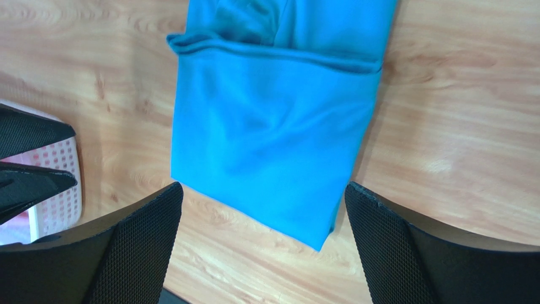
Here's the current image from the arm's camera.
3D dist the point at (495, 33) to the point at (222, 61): 223 millimeters.
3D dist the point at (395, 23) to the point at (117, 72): 337 millimeters.
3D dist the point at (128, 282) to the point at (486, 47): 255 millimeters.
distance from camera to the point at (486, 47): 191 millimeters.
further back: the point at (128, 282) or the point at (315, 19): The point at (315, 19).
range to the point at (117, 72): 363 millimeters.
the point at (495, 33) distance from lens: 188 millimeters.
